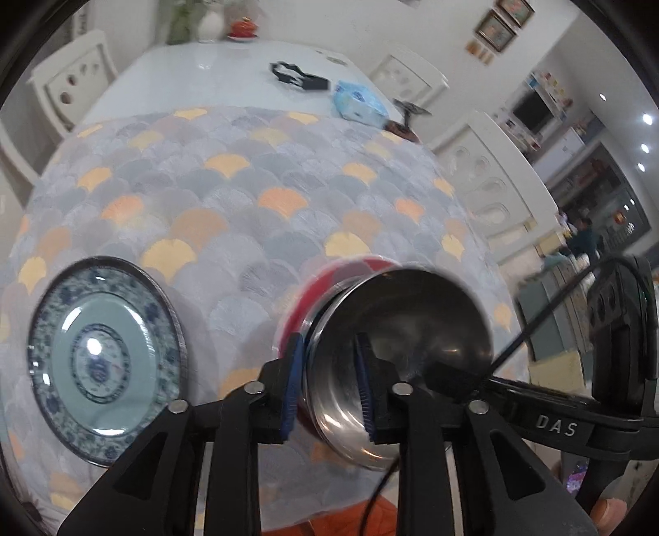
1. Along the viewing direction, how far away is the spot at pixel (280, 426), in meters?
Somewhere near 0.064 m.
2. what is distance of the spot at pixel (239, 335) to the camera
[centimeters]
Looks like 20.4 cm.
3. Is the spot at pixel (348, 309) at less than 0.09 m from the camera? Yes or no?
No
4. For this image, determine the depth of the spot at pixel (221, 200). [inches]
10.0 in, roughly.
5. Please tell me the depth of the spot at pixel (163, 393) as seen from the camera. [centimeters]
14.6 cm, roughly.
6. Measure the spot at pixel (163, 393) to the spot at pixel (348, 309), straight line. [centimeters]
Roughly 15.2 cm.
